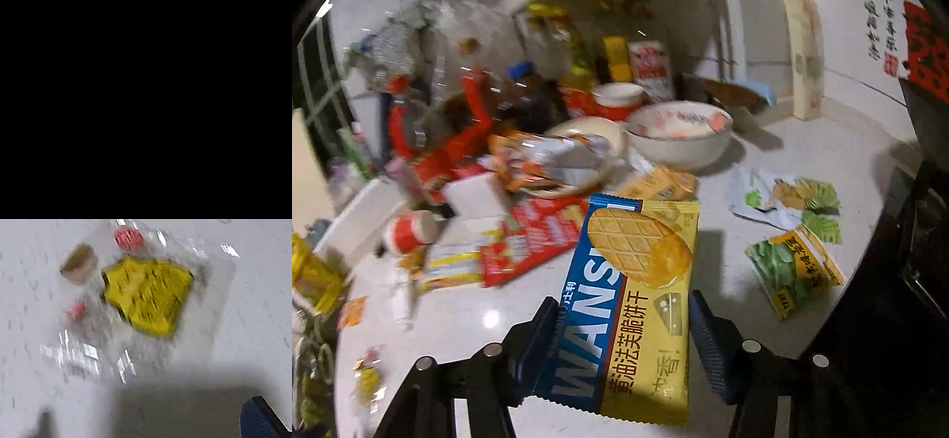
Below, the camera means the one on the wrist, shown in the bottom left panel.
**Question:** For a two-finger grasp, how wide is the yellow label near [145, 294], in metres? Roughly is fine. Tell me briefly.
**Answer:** I'd say 0.05 metres.

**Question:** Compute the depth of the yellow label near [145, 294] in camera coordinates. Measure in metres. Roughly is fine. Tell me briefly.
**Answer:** I'd say 0.20 metres.

